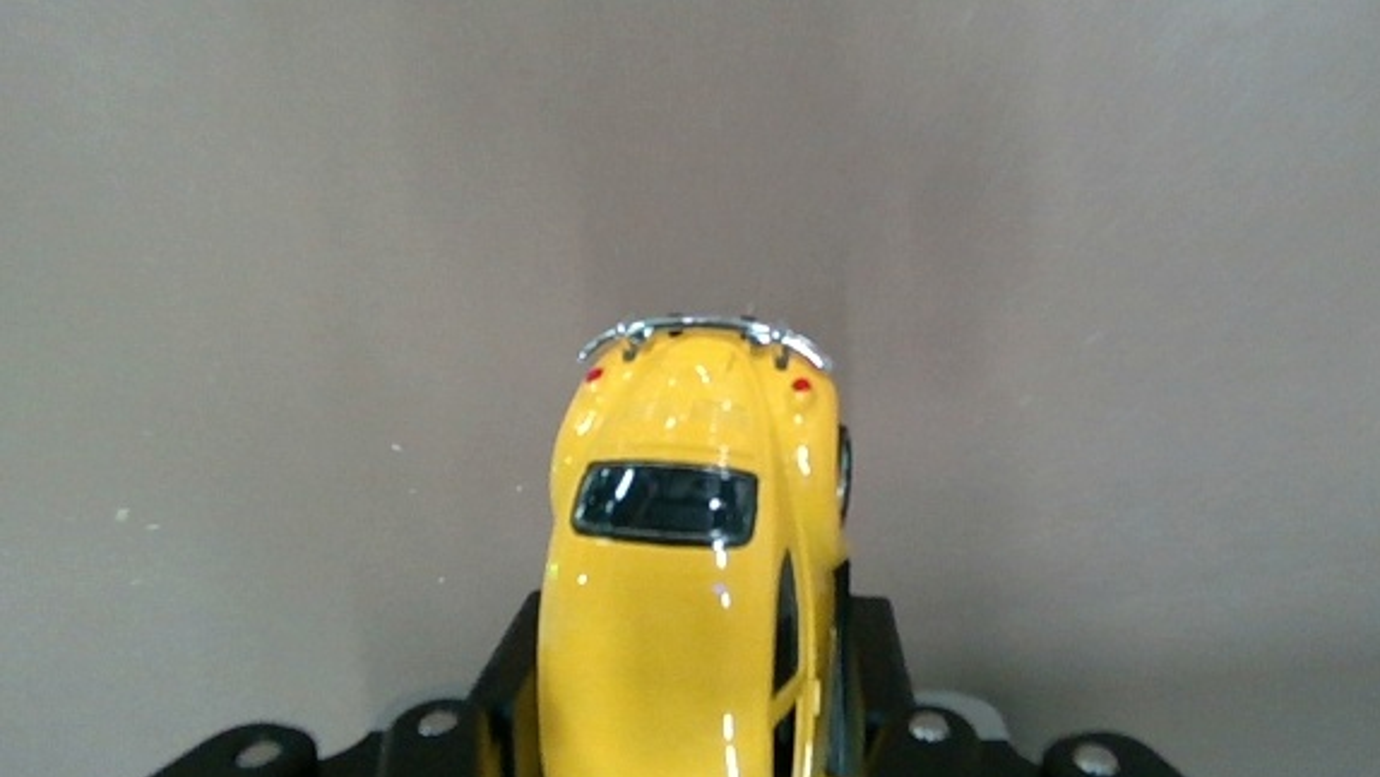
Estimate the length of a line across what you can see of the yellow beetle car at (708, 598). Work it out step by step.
True span ≈ 4.6 cm
Endpoints: (541, 600), (846, 597)
Span in the image = √((846 − 541)² + (600 − 597)²) = 305 px
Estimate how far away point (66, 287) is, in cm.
24.6
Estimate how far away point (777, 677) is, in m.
0.13
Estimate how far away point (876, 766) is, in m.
0.11
